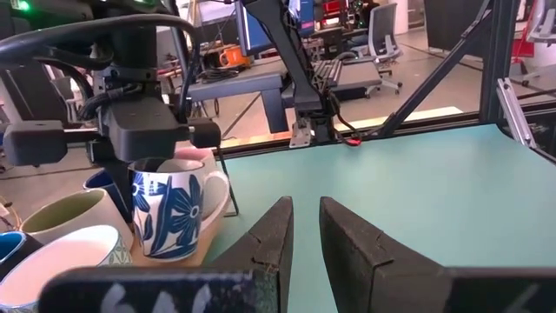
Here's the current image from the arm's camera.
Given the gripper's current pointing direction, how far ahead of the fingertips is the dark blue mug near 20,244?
Roughly 4.6 in.
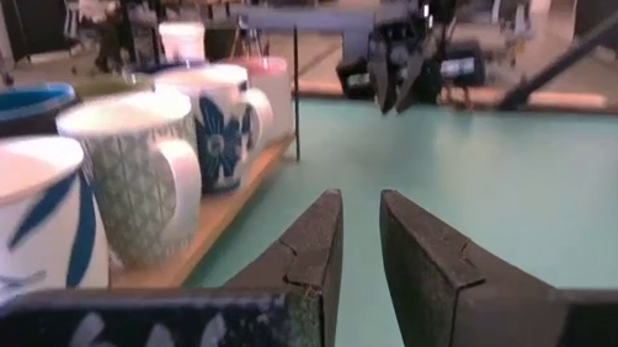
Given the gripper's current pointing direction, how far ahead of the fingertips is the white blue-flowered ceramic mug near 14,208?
Roughly 1.9 in.
